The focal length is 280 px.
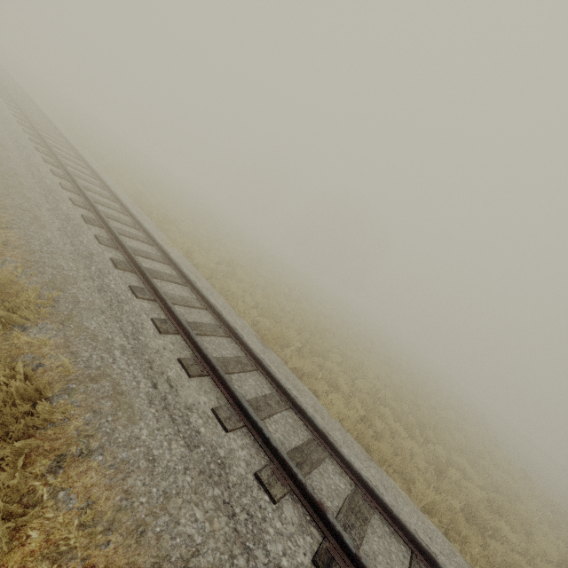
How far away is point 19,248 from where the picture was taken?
16.8 ft

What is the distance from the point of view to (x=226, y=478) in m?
3.51

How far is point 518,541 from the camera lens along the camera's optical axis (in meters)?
8.31

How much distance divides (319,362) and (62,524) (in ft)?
30.0

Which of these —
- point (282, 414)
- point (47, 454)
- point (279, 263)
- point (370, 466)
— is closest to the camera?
point (47, 454)

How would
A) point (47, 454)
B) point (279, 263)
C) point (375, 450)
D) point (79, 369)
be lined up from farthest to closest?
point (279, 263)
point (375, 450)
point (79, 369)
point (47, 454)

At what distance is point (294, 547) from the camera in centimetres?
323

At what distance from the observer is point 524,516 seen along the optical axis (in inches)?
358

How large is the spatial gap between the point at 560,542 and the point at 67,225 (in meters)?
18.1

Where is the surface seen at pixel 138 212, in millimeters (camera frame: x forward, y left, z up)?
(12086, 6213, 3040)

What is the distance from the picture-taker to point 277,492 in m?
3.68

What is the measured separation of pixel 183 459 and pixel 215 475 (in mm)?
440

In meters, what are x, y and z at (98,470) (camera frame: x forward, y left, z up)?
(2.89, 1.88, -1.90)

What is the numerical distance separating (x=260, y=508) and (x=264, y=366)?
9.77 feet

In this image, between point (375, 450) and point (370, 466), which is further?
point (375, 450)

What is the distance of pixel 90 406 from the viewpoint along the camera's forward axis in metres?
3.35

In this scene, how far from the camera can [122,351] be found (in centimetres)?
439

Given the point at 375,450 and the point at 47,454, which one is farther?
the point at 375,450

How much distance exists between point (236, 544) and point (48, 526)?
1770mm

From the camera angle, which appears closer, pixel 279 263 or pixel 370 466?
pixel 370 466

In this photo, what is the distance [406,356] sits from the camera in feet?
105

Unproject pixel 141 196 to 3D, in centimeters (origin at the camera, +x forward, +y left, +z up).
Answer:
(1388, 696, 427)

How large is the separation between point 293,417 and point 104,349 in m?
3.56
